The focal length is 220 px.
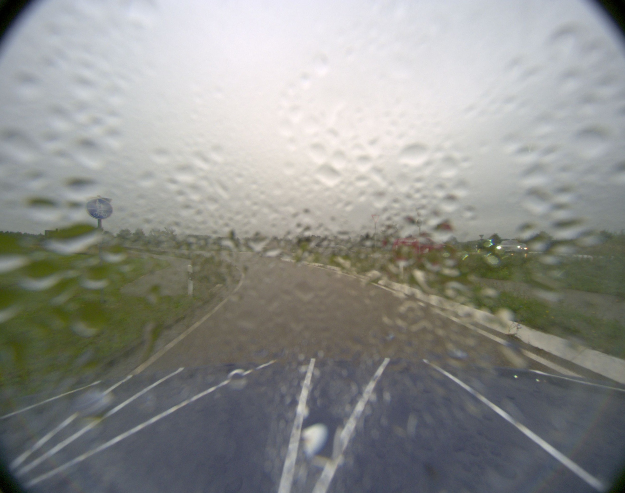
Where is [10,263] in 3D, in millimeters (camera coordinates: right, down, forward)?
(-17718, 848, 12817)

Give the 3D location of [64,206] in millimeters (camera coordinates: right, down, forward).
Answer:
(-6610, -1133, 5831)

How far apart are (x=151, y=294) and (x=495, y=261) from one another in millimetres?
14062

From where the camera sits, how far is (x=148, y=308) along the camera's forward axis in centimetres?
624

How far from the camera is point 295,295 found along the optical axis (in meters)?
7.59

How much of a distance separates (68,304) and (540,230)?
79.1 metres

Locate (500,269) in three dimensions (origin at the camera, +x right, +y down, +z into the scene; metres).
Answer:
(7.74, 0.86, 9.07)

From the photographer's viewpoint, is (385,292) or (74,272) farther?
(74,272)

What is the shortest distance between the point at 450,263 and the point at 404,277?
5.63 meters

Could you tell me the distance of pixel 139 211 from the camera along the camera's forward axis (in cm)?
674

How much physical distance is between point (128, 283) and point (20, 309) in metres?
4.05

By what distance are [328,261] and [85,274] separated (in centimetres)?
1524

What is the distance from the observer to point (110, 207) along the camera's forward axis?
633 cm

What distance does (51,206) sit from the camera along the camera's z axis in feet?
18.4

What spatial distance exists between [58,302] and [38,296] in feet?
3.36

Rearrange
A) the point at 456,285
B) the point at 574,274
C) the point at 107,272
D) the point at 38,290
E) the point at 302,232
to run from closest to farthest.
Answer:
the point at 456,285 → the point at 574,274 → the point at 38,290 → the point at 107,272 → the point at 302,232

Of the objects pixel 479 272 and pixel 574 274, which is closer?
pixel 574 274

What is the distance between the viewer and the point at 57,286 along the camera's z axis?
8.83 meters

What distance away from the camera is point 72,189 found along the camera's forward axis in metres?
5.81

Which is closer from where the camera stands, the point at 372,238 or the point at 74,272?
the point at 74,272

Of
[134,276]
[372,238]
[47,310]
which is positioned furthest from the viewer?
[372,238]

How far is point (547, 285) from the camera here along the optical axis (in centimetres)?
686

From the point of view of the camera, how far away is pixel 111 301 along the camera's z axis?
273 inches
